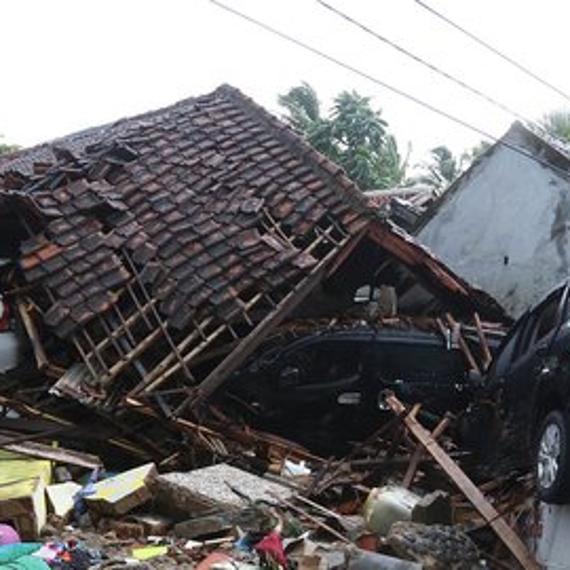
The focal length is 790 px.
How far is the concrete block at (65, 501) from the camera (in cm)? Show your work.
Edges: (44, 488), (81, 488)
Physical span ≈ 29.7 cm
Apparent span = 81 - 44 = 37 px
Distance from the camera = focal length · physical span / apparent span = 790 · 29.7 / 37 = 634.1 cm
